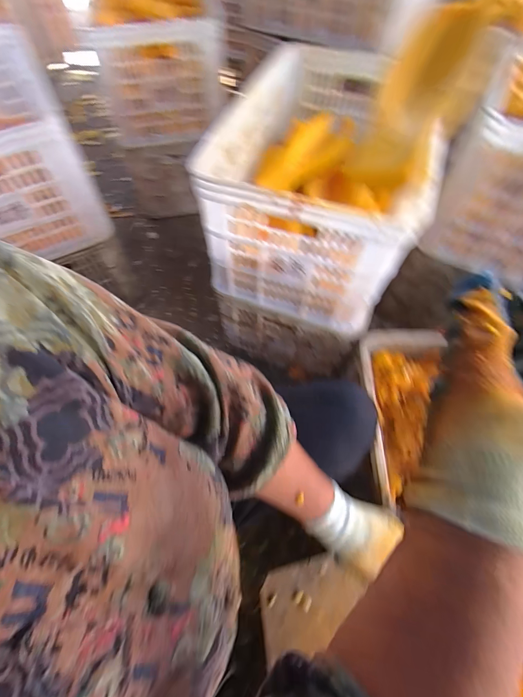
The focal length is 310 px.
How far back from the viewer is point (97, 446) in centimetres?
17.7

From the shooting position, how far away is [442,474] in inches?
6.21

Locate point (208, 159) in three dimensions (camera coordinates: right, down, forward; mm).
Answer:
(-93, -326, 512)

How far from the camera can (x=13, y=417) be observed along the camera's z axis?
14.3 cm

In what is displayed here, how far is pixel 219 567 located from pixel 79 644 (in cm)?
11.6

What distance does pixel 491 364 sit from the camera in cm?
15.1

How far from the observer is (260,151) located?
72.2 centimetres

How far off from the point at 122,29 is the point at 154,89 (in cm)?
13.6

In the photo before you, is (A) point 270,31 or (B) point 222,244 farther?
(A) point 270,31

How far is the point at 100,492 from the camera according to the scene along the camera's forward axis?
6.91 inches

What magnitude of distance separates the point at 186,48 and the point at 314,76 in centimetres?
35.3

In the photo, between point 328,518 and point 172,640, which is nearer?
point 172,640

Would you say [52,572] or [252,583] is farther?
[252,583]

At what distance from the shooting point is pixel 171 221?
47.20 inches

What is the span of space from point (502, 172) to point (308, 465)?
61.5 centimetres

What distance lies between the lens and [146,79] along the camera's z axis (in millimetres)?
808

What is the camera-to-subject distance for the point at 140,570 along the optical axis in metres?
0.187

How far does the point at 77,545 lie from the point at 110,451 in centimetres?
4.7

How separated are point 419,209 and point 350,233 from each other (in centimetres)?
9.1

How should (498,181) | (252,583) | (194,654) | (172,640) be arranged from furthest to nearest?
(252,583) → (498,181) → (194,654) → (172,640)

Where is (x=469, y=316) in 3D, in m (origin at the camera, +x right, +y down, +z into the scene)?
(0.104, -0.017, 0.161)

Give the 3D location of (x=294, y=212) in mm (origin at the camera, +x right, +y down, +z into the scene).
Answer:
(47, -205, 455)

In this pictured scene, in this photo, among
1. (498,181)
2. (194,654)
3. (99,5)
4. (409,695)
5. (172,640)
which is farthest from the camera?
(99,5)
